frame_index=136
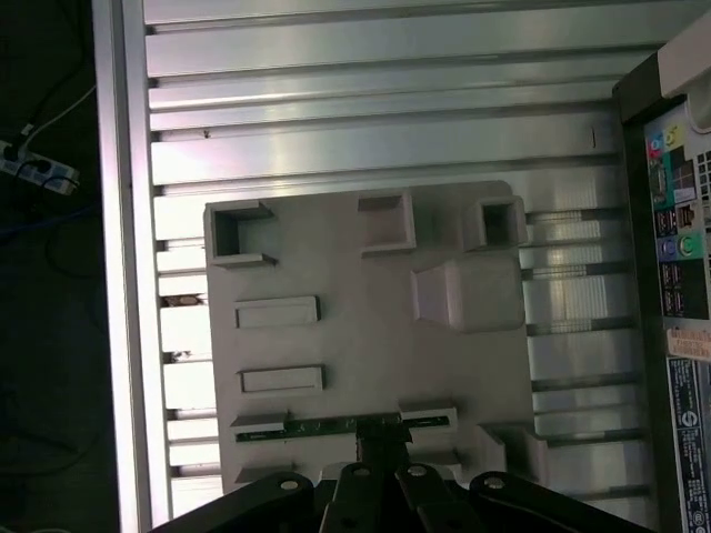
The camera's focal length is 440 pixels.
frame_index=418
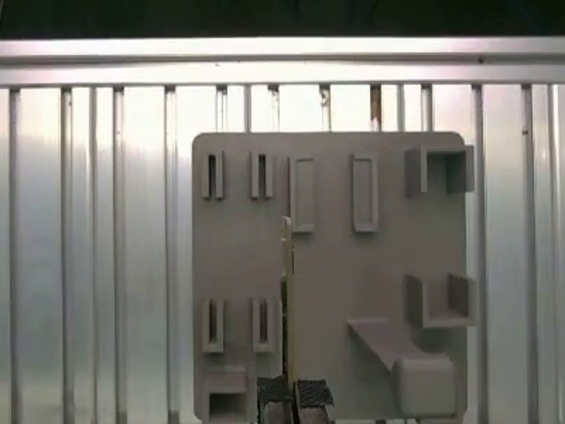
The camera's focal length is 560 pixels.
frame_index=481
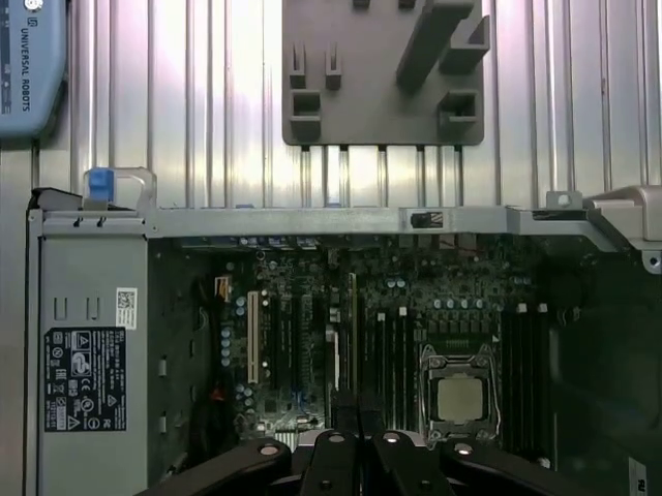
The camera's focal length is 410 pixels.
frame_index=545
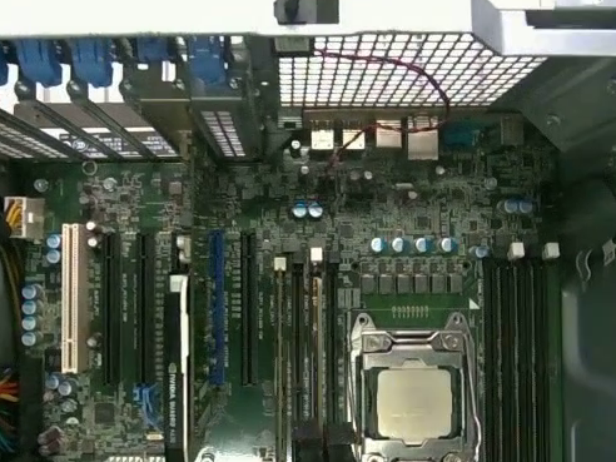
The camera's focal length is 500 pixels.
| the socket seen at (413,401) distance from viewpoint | 11 inches. |
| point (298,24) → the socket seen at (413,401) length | 9 inches. |
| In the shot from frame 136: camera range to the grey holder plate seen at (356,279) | 12 inches. |
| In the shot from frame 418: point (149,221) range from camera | 17 inches. |
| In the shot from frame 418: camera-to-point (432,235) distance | 17 inches. |
